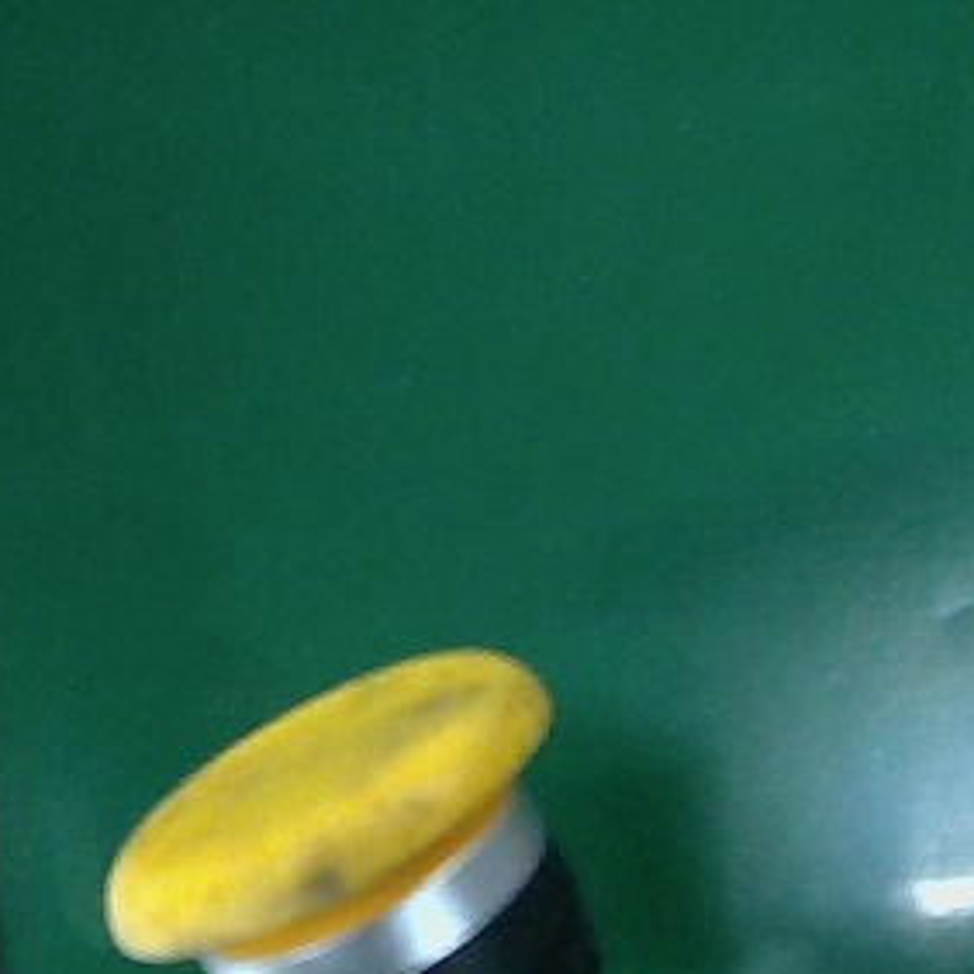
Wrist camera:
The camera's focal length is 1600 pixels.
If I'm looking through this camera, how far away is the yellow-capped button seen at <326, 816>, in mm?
132 millimetres
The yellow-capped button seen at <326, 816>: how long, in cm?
4.3 centimetres
